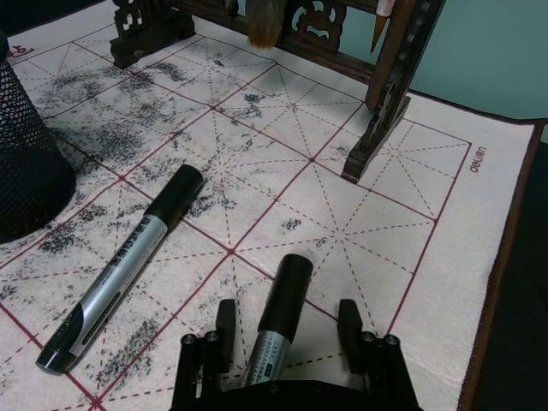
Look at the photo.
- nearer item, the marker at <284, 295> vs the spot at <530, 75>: The marker at <284, 295>
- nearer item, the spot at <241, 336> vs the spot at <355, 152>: The spot at <241, 336>
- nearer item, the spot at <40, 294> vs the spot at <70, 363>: The spot at <70, 363>
